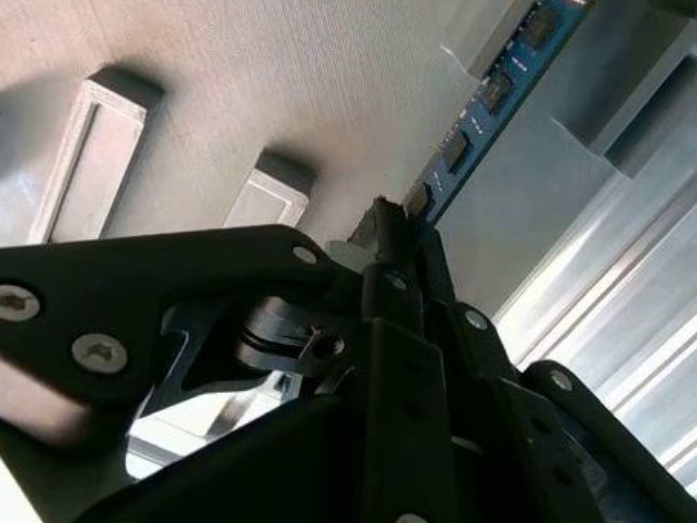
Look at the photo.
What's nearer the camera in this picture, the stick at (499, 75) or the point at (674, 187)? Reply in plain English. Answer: Of the stick at (499, 75) and the point at (674, 187), nearest the camera position is the stick at (499, 75).
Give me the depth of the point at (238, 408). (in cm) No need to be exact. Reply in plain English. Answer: The point at (238, 408) is at a depth of 23 cm.
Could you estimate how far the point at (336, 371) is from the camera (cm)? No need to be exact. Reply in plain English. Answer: The point at (336, 371) appears at a camera distance of 10 cm.
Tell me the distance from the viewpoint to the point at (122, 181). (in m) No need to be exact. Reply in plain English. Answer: The distance between the lens and the point at (122, 181) is 0.17 m.
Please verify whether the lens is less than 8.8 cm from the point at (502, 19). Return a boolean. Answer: false
